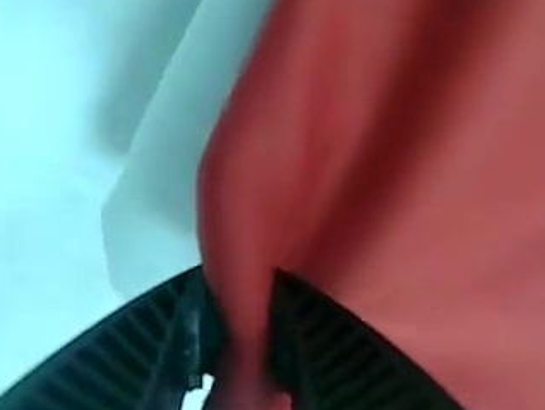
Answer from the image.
For my depth test, please say which of the surface at <269, 254> and the surface at <57, 196> is the farther object. the surface at <57, 196>
How do the surface at <283, 273> and the surface at <62, 108> compare, which is closer to the camera? the surface at <283, 273>
What is the distance between the camera and the surface at <182, 241>? approximately 16.6 centimeters
what depth is the surface at <456, 122> at approximately 13.6 centimeters
Distance of the surface at <180, 265> from camera < 12 centimeters? Yes or no? no
What is the Euclidean distance between the surface at <180, 265> and the surface at <283, 273>? approximately 4.2 centimeters
